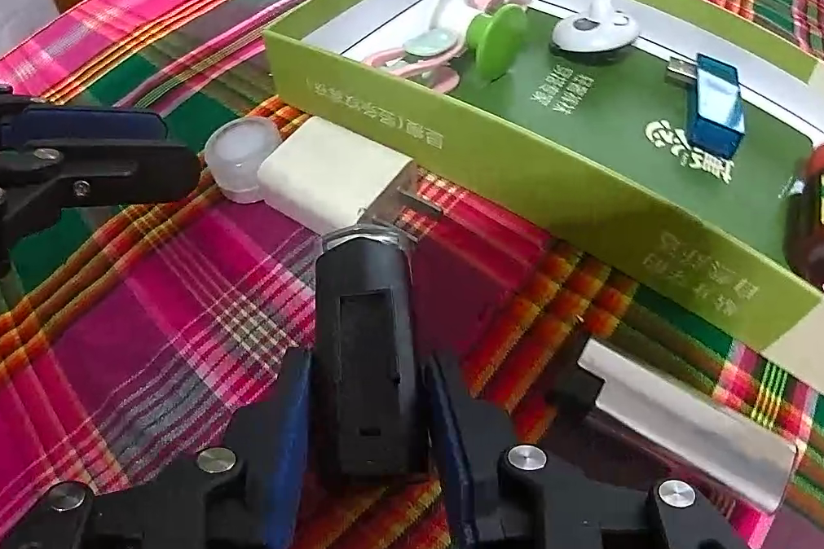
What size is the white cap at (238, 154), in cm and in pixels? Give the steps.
True size: about 2.9 cm
Edge pixels: (225, 195), (251, 117)
Apparent size = sqrt((251 - 225)^2 + (195 - 117)^2) = 82 px
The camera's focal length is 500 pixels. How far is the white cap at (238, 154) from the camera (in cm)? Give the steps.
Depth = focal length * true size / apparent size = 500 * 2.9 / 82 = 17.7 cm
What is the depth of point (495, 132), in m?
0.13
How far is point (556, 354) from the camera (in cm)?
12.7
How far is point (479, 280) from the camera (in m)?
0.14
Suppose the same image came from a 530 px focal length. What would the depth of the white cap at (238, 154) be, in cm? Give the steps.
Depth = focal length * true size / apparent size = 530 * 2.9 / 82 = 18.7 cm
